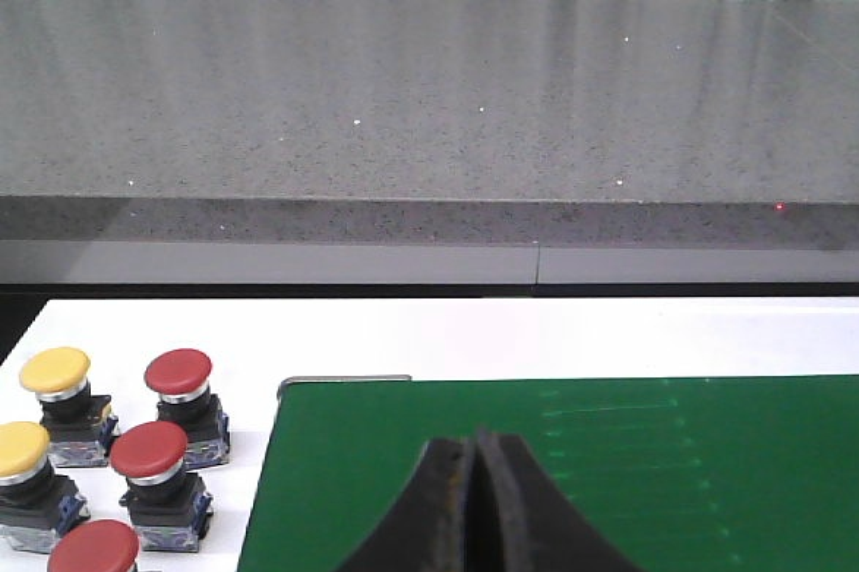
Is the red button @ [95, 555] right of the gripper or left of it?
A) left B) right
A
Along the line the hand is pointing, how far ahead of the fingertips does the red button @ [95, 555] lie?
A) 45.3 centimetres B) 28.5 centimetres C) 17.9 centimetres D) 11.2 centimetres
C
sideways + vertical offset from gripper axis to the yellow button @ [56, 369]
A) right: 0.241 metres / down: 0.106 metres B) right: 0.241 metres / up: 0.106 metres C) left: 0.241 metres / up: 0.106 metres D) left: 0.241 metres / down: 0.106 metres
D
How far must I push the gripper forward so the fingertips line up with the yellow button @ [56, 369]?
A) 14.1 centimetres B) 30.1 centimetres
B
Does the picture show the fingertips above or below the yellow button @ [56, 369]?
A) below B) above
A
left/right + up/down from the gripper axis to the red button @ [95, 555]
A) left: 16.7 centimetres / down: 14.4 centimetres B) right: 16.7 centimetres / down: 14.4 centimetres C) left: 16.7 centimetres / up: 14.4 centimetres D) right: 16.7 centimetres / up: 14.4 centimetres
A
